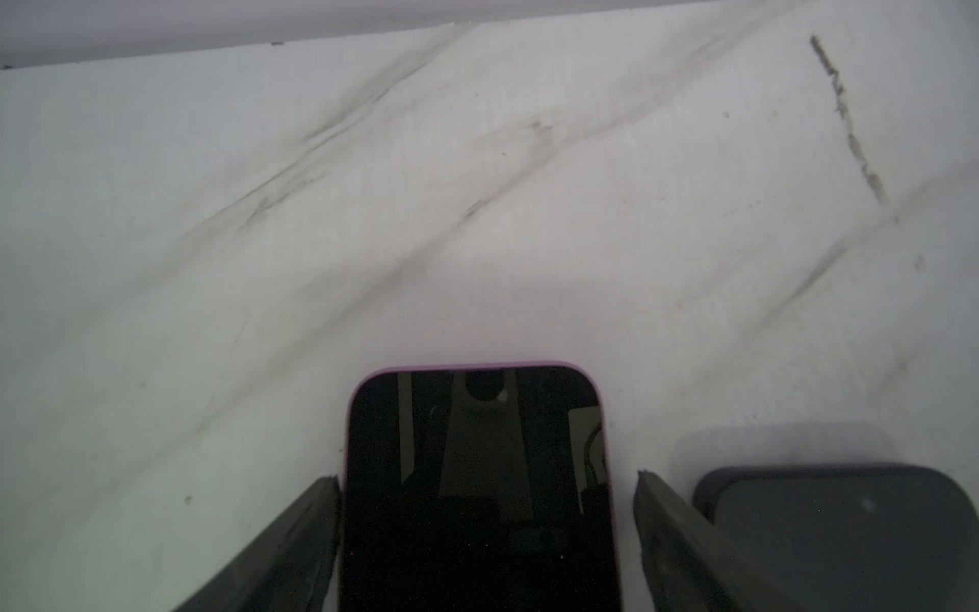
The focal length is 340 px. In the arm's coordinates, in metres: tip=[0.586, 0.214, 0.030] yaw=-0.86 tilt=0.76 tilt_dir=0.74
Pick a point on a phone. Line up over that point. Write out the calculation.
Phone: pixel (477, 506)
Where the gripper would land: (479, 491)
Gap right in the image ~ 0.000 m
Gap up in the image ~ -0.004 m
Image right, in the arm's axes = (cos(yaw), sin(yaw)) = (cos(-0.86), sin(-0.86)) = (0.652, -0.758)
Image up, in the arm's axes = (-sin(yaw), cos(yaw)) = (0.758, 0.652)
Move = gap right * image right + gap up * image up = 0.000 * (0.652, -0.758) + (-0.004) * (0.758, 0.652) = (-0.003, -0.003) m
Goal = tip + move = (0.586, 0.214) + (-0.003, -0.003) = (0.583, 0.211) m
Length of the move = sqrt((-0.003)**2 + (-0.003)**2) = 0.004 m
Already lined up (within 0.02 m)? 0.004 < 0.02, so yes
